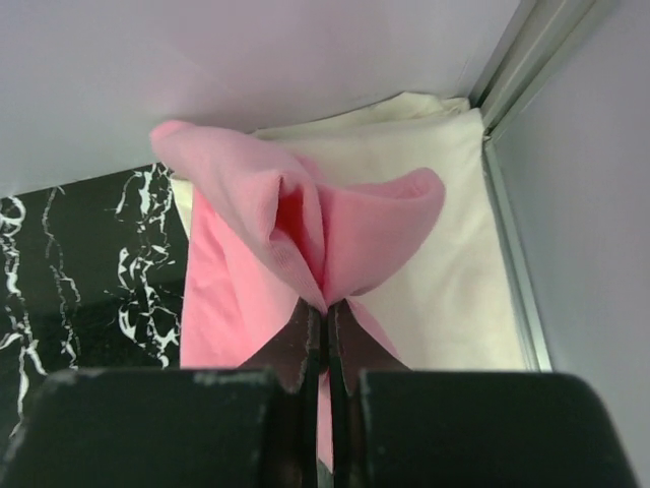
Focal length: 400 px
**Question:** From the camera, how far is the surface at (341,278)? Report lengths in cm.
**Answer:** 12.0 centimeters

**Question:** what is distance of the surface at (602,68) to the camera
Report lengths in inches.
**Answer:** 8.2 inches

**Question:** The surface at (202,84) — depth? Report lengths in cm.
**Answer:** 25.3 centimeters

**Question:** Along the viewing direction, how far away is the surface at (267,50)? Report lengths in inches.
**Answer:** 9.1 inches

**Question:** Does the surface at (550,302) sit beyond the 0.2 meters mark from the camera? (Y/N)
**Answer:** Y

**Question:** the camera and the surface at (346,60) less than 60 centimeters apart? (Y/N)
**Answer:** Y

